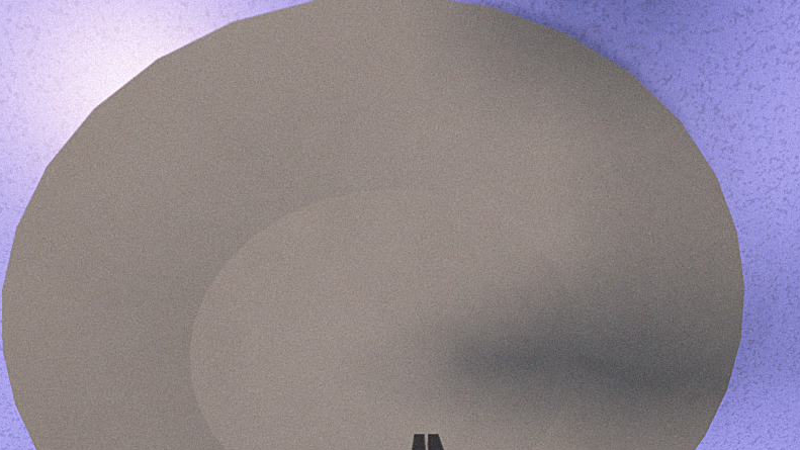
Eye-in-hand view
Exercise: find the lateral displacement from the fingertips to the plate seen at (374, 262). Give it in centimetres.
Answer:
1.5 cm to the left
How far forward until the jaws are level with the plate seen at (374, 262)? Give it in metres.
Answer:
0.039 m
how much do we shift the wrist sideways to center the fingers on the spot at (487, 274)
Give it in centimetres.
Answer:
2.3 cm to the right
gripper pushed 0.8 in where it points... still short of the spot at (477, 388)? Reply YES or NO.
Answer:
YES
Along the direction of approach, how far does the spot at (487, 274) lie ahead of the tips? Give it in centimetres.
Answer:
4.1 cm
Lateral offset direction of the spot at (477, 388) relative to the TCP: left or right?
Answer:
right
